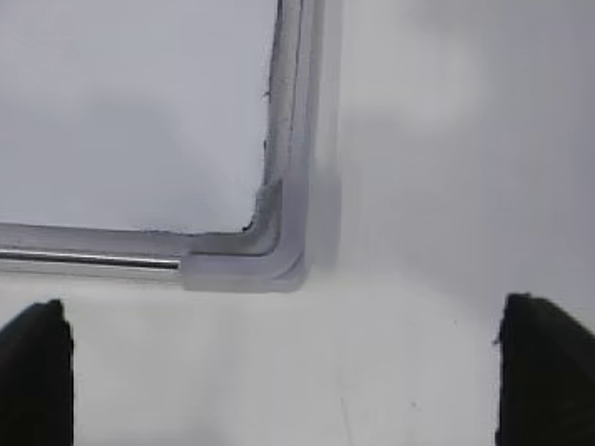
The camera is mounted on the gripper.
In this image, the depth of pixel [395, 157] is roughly 34.2 cm.
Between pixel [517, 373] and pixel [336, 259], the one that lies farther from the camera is pixel [336, 259].
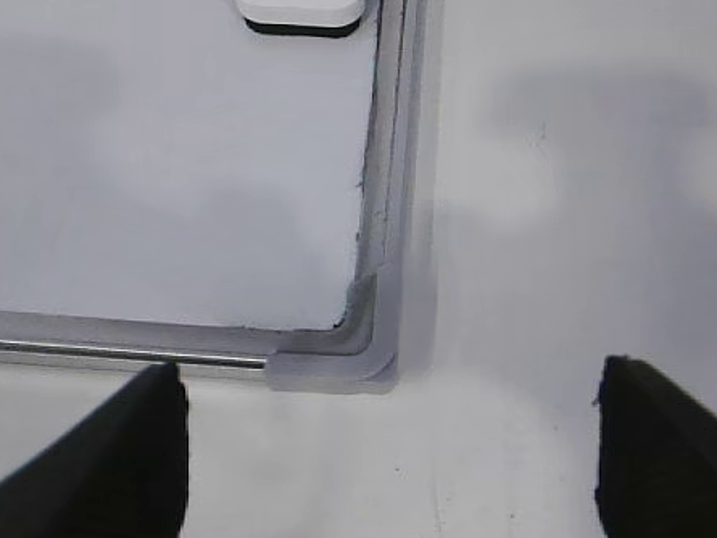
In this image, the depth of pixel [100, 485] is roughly 9.1 cm.
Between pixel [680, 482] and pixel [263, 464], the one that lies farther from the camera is pixel [263, 464].
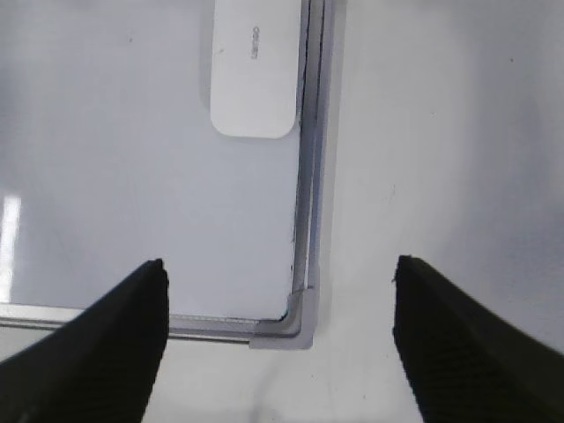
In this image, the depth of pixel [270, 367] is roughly 33.6 cm.
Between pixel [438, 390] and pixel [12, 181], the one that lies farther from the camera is pixel [12, 181].
